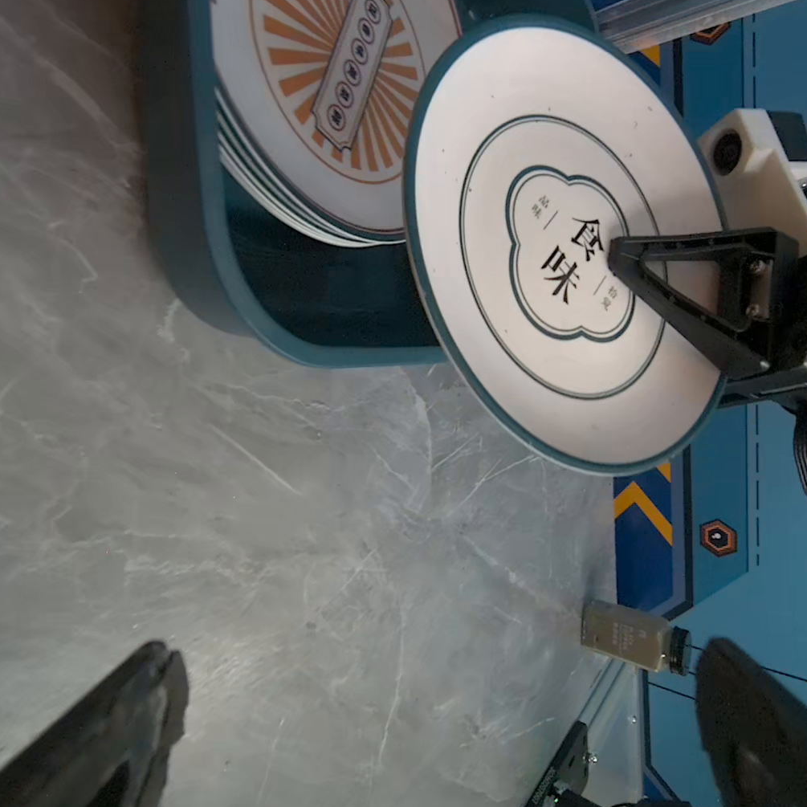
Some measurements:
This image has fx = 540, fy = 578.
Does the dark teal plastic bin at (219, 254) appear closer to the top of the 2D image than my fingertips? yes
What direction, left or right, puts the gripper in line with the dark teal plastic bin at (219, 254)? left
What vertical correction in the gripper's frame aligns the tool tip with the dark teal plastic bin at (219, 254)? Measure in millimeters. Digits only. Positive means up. 41
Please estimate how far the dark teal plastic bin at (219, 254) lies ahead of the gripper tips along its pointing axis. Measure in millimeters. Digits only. 105
